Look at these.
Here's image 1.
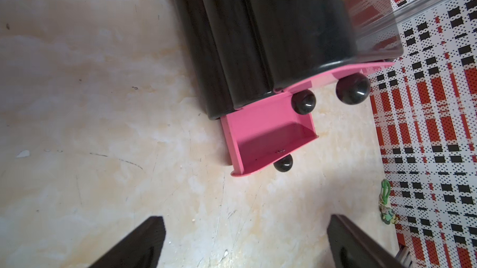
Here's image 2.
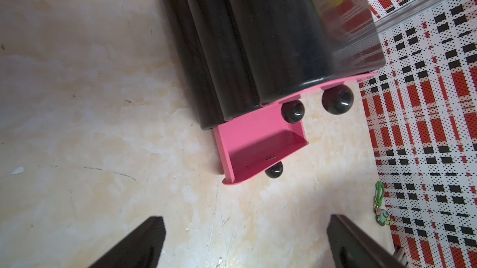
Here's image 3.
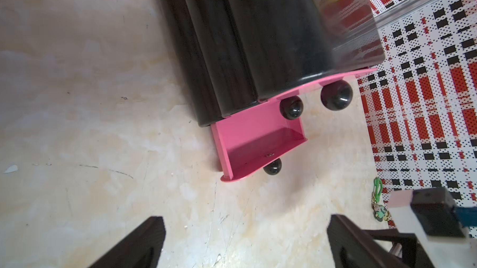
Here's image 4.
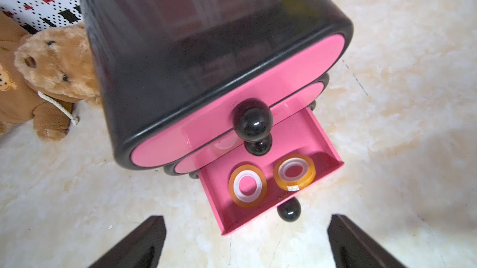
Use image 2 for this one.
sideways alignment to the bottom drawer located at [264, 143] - 3.1 cm right
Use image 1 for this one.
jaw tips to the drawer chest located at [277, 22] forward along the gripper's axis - 7.2 cm
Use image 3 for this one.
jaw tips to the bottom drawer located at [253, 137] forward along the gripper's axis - 17.9 cm
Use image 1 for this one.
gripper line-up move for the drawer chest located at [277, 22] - 2.2 cm right, 9.1 cm up
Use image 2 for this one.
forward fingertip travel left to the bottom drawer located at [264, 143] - 18.0 cm
